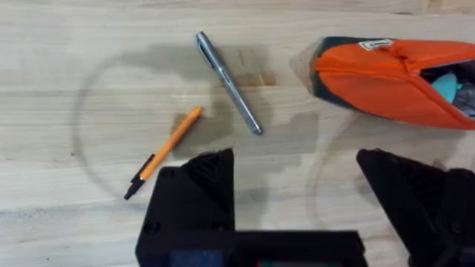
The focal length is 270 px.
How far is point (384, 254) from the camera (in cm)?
42.5
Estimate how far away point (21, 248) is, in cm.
33.0
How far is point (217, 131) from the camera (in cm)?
34.4
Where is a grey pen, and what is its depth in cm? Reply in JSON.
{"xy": [228, 82], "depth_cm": 32.7}
